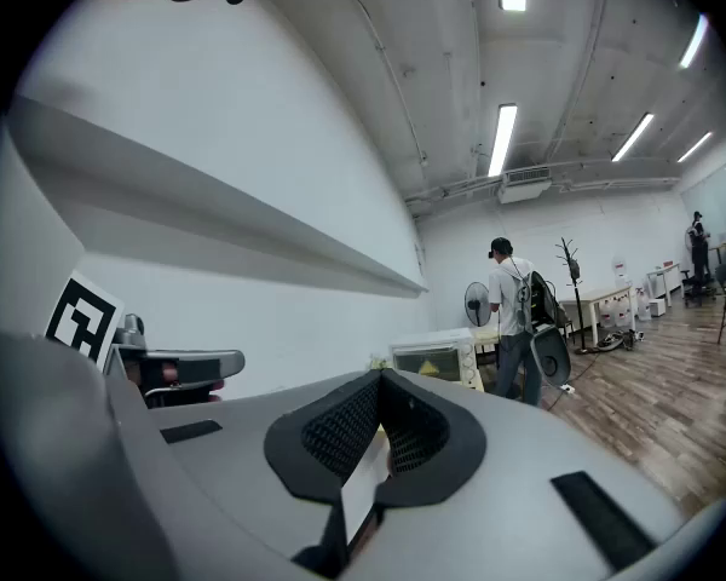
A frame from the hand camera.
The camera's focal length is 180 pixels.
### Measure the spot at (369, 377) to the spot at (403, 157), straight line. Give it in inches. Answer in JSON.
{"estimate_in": 106}

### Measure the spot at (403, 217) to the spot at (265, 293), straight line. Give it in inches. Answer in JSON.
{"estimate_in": 90}

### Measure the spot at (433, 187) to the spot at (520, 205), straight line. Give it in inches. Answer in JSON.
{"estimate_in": 76}

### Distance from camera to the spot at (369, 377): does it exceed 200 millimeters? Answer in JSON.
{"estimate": false}

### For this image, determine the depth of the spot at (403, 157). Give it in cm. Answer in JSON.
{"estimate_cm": 204}

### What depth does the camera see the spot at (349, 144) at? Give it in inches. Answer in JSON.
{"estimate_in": 40}

